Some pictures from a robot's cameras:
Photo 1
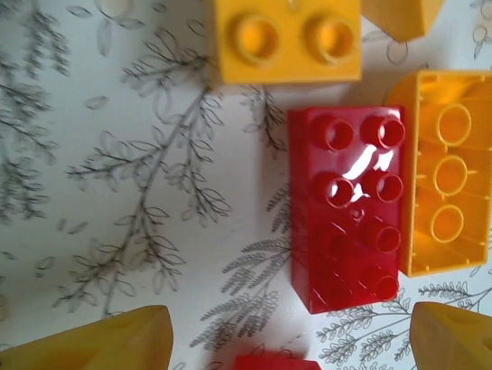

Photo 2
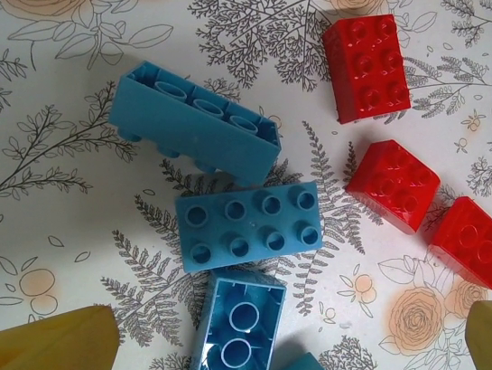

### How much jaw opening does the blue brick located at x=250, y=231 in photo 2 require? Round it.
approx. 3cm

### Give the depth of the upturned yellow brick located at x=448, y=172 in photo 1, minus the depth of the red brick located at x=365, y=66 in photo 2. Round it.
-6cm

